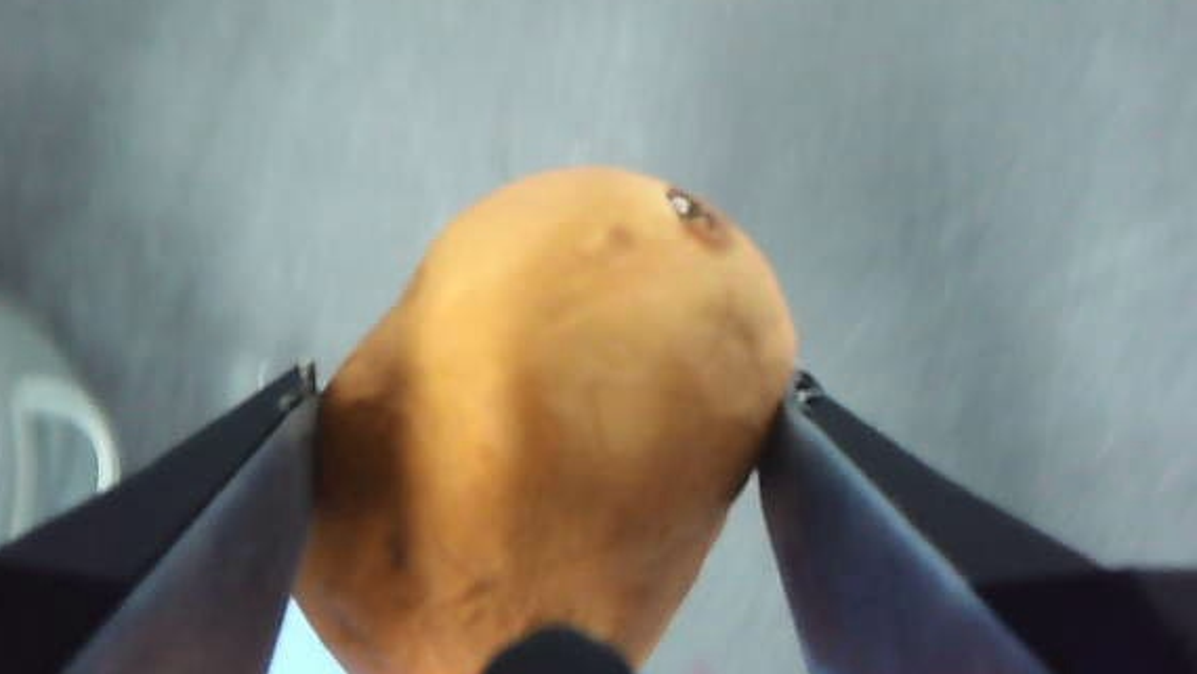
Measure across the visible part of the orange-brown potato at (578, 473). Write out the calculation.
Real size ≈ 4.9 cm
Opposite edges: (354, 355), (710, 543)
Apparent size = √((710 − 354)² + (543 − 355)²) = 403 px
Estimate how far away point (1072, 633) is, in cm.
6.7
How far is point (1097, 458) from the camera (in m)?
0.486
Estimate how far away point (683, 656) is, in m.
0.440
